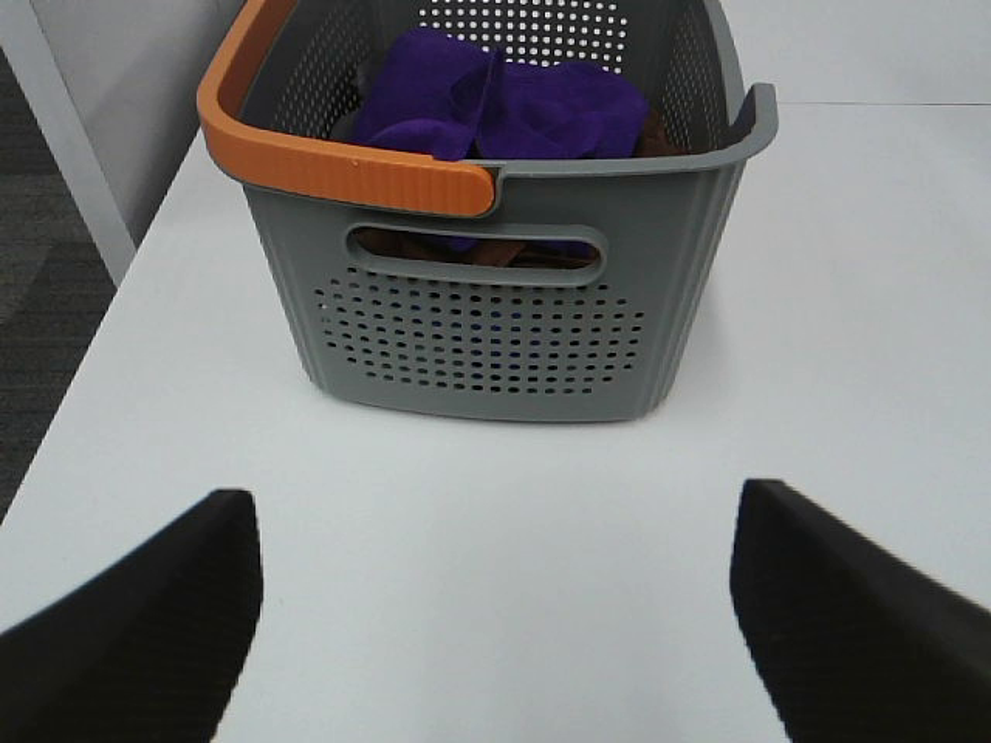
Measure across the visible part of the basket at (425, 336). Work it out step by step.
Physical span ~ 22.5 cm
Opposite edges: (251, 210), (728, 210)
Apparent span = 728 - 251 = 477 px
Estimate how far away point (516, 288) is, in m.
0.38
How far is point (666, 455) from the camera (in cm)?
44.8
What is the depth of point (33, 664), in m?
0.07
